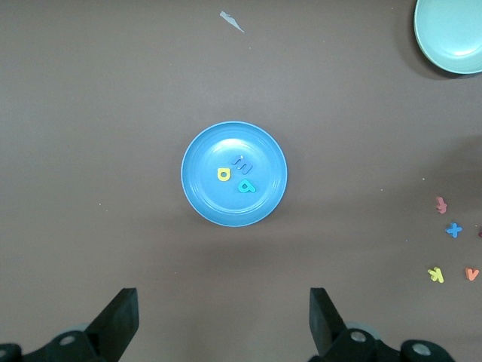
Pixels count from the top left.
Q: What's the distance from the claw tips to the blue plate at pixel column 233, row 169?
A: 402 millimeters
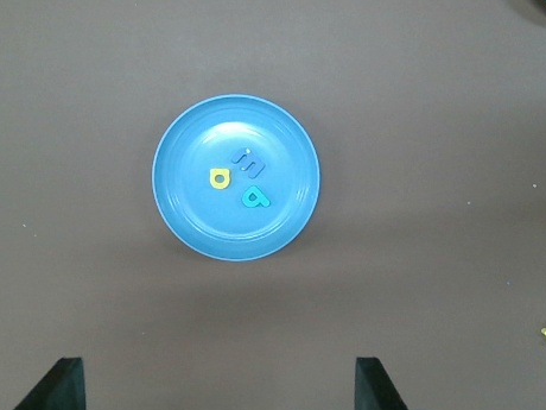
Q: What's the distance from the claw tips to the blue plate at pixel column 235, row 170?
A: 401 millimeters
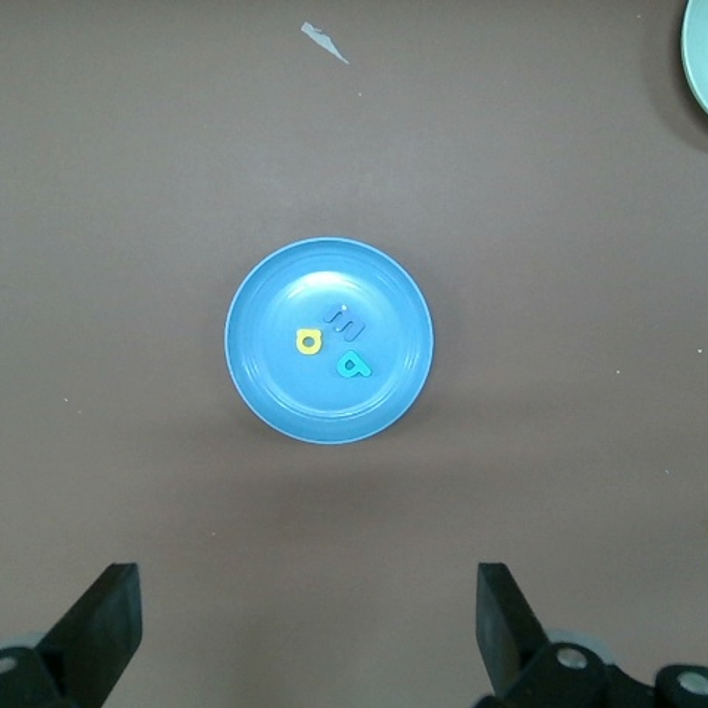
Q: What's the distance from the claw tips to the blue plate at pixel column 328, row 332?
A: 401 millimeters
